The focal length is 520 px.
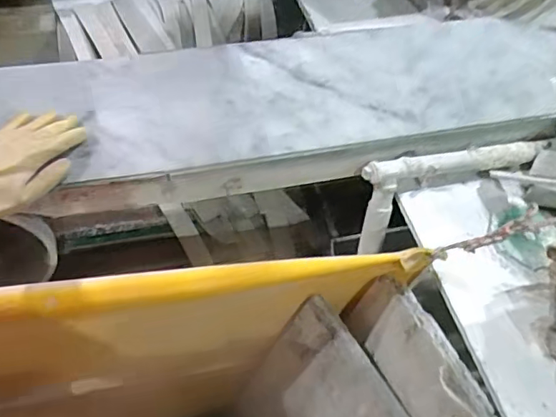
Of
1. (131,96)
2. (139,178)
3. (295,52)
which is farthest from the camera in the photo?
(295,52)

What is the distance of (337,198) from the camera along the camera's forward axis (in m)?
0.988

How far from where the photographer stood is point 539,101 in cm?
76.2

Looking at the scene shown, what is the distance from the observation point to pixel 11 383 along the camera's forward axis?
82.7cm

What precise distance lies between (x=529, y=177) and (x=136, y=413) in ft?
2.569

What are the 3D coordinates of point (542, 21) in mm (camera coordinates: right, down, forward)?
(396, -283, 858)

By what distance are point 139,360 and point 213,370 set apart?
137 mm

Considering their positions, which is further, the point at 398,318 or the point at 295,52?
the point at 295,52

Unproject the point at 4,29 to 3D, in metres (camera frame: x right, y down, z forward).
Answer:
(-0.611, -0.400, 1.109)

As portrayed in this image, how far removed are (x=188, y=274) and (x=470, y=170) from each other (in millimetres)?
411

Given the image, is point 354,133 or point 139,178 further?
point 354,133

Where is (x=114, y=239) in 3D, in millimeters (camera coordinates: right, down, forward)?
(-283, 53, 864)

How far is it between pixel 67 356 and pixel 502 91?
2.496ft

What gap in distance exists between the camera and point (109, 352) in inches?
32.13

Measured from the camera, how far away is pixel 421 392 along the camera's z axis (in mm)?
654

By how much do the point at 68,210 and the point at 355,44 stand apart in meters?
0.467

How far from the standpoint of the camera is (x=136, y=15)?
109.6cm

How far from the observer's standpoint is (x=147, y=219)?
0.897 meters

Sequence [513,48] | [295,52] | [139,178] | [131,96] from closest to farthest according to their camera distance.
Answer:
[139,178], [131,96], [295,52], [513,48]

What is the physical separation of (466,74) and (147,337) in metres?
0.614

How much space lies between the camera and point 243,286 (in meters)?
0.594

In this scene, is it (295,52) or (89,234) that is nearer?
(295,52)

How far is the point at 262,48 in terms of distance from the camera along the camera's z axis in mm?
752
